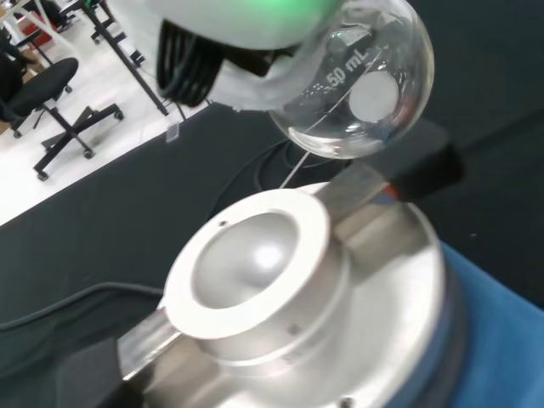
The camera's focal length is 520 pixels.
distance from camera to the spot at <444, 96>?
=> 466 mm
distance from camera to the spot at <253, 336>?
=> 187 mm
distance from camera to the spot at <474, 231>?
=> 338 mm
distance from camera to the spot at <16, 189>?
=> 3822 mm
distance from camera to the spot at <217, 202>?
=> 524 mm
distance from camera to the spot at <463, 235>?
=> 340 mm
